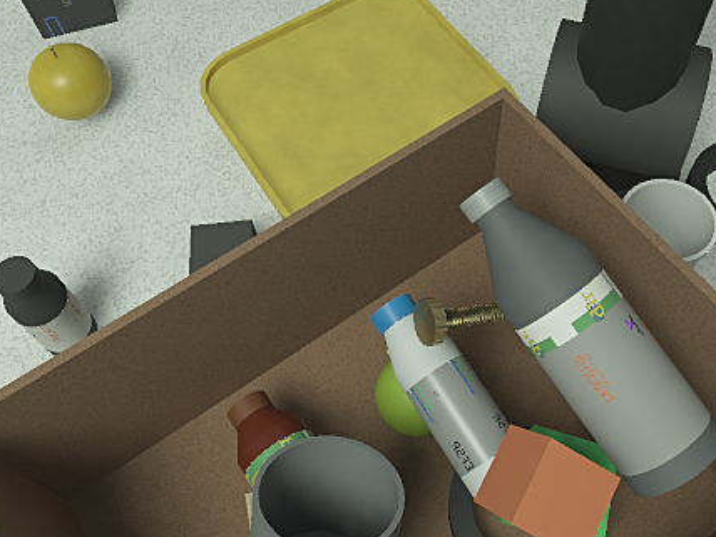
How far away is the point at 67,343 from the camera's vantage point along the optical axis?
63.1cm

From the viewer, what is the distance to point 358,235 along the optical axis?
0.553 meters

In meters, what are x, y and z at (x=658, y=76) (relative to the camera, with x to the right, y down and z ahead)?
(0.202, -0.129, 0.523)

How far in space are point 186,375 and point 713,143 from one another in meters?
0.496

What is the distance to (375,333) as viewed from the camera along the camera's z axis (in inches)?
25.08

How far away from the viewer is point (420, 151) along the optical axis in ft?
1.699

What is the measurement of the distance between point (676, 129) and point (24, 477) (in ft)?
1.626

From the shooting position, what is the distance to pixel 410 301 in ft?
1.657

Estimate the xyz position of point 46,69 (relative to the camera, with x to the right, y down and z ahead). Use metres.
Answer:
(-0.274, -0.176, 0.717)

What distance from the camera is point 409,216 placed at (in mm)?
576

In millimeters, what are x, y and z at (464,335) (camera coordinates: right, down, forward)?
(84, 53, 630)

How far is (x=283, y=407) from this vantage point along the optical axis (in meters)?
0.615

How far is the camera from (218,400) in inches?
24.30

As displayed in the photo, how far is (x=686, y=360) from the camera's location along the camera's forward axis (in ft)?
1.669
